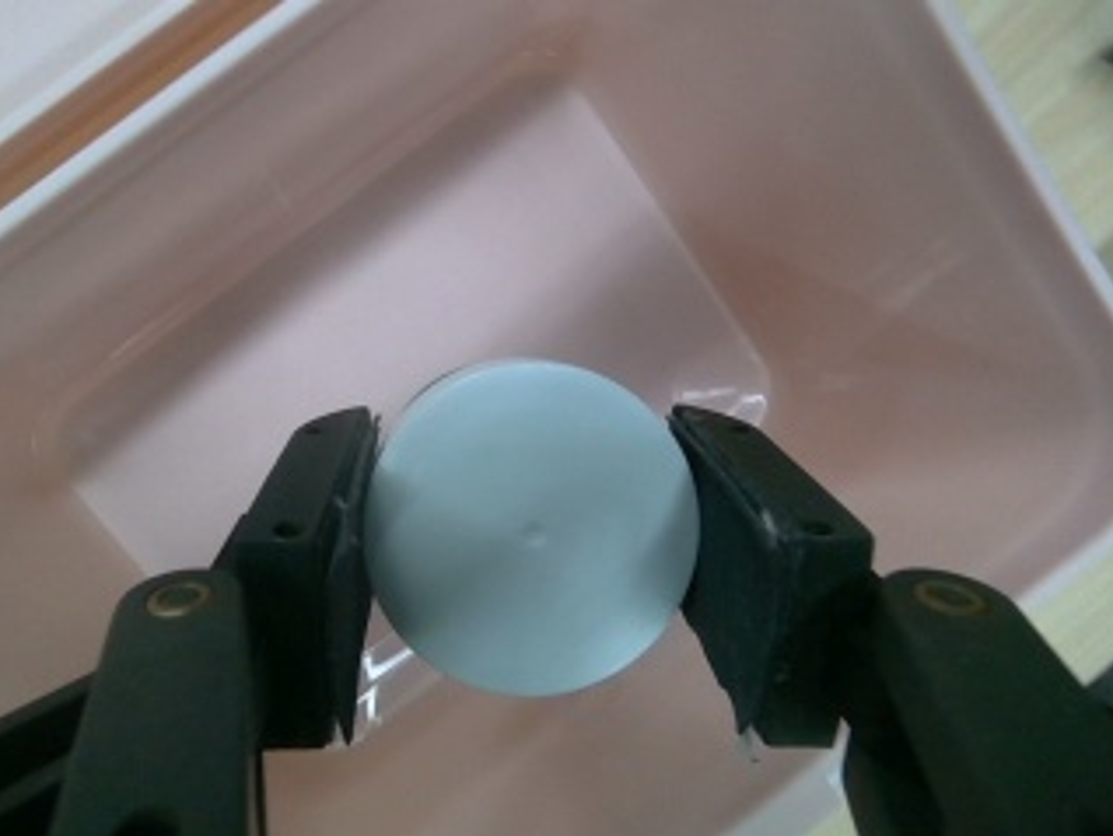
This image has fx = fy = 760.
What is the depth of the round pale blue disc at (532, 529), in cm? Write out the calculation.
Physical size ≈ 3.5 cm
Endpoints: (532, 362), (532, 694)
Size in pixels = 694 - 362 = 332 px
Distance from the camera = focal length * physical size / size in pixels = 760 * 3.5 / 332 = 8.0 cm
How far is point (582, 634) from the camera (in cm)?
7.9
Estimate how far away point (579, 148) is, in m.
0.243
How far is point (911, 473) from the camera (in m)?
0.187
